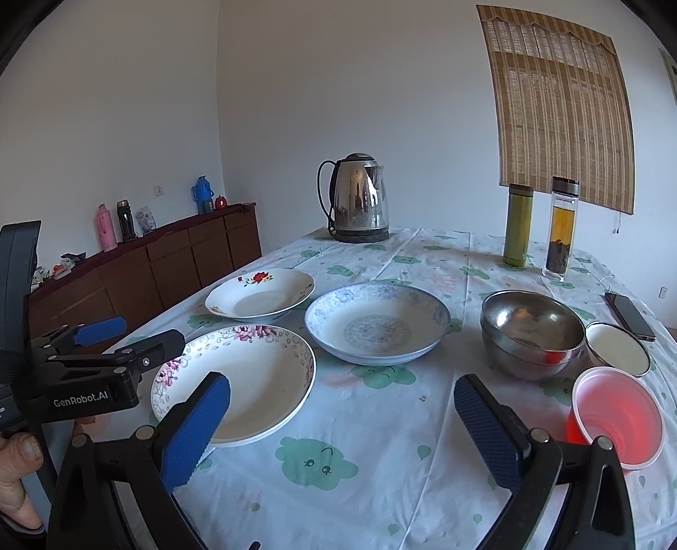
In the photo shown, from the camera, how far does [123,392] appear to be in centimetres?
9.0

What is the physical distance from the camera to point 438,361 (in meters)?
0.273

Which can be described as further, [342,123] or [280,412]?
[342,123]

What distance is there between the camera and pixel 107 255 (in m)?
1.342

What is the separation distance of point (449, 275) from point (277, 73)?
2.421 meters

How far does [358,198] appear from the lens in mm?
722

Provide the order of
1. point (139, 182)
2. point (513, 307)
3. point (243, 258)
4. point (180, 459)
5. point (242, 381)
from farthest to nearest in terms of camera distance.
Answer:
point (243, 258) → point (139, 182) → point (513, 307) → point (242, 381) → point (180, 459)

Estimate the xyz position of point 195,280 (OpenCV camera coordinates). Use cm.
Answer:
(-116.1, 3.1, 200.1)

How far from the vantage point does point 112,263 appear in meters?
1.346

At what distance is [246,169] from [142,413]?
2.613m

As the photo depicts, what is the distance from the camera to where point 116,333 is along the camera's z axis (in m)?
0.188

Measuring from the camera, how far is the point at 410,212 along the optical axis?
6.254 ft

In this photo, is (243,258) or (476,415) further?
(243,258)

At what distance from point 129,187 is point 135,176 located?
0.115 m

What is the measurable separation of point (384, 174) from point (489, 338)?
1.847 meters

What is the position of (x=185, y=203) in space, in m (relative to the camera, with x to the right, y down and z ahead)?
(-1.458, -0.706, 2.255)

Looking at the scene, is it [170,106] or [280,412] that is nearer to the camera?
[280,412]

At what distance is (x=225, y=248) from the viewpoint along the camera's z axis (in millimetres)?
2265

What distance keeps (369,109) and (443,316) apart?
75.25 inches

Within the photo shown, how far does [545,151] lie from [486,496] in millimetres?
2042

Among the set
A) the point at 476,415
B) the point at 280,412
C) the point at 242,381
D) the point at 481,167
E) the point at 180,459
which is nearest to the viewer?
the point at 180,459

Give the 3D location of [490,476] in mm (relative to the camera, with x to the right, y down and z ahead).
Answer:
(114, 147, 138)

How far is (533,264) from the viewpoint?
1.743 feet
